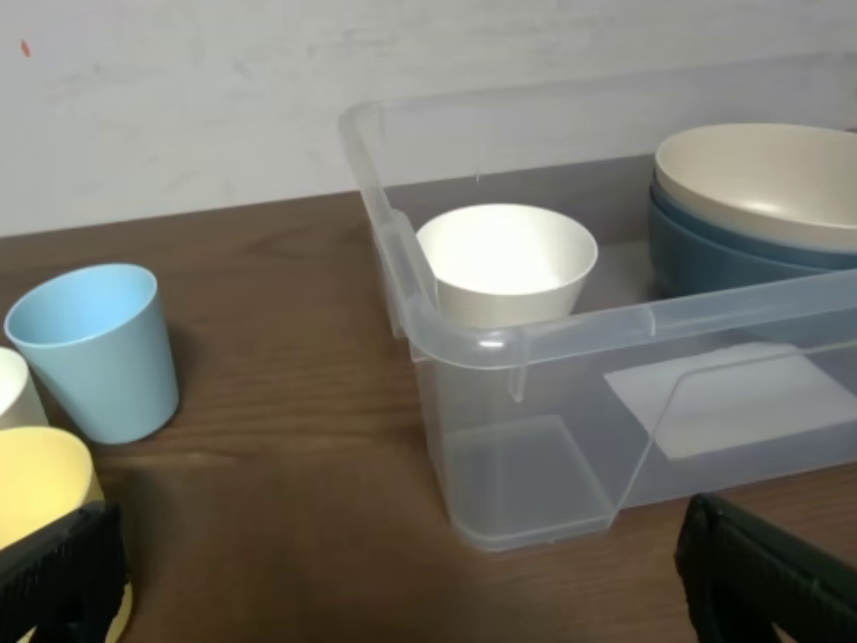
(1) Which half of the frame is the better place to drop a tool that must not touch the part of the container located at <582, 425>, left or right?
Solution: Left
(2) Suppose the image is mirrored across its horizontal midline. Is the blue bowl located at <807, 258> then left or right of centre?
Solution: Right
